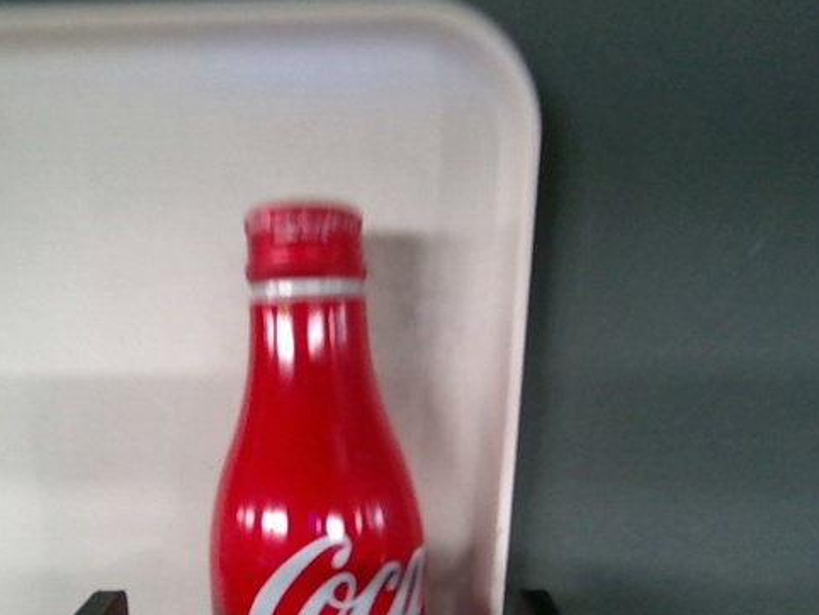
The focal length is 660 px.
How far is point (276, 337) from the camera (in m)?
0.148
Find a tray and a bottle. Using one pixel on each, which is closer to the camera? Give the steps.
Tray: pixel (43, 242), depth ≈ 21.2 cm
Bottle: pixel (320, 530), depth ≈ 13.9 cm
Depths: 13.9 < 21.2
Closer to the camera: bottle
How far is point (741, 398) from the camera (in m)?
0.178
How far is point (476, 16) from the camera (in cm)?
18.3
